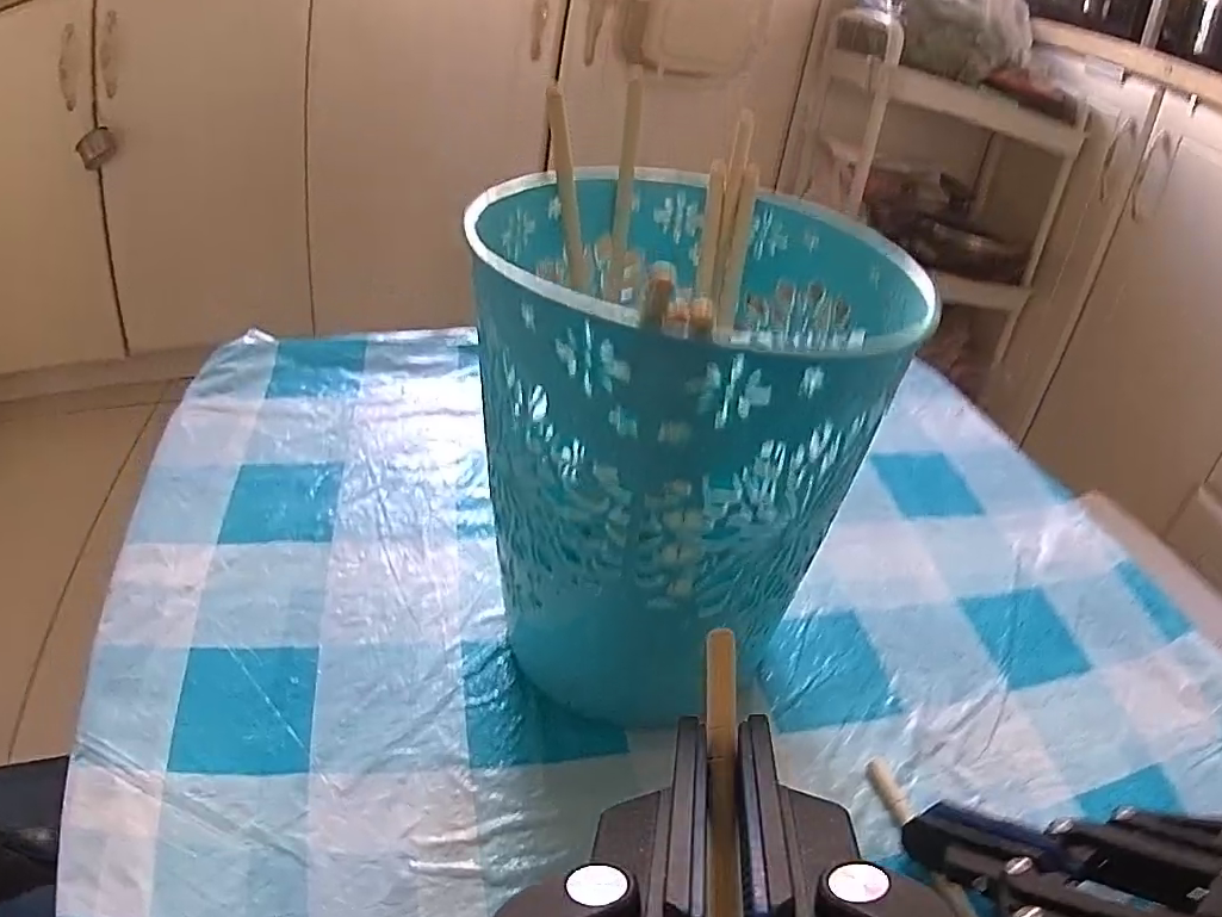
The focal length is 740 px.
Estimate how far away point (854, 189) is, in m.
0.882
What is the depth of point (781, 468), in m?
0.172
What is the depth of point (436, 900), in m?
0.191
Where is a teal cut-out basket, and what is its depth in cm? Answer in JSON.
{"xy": [670, 475], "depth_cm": 16.7}
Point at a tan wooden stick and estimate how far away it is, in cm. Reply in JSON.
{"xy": [724, 712], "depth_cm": 12.8}
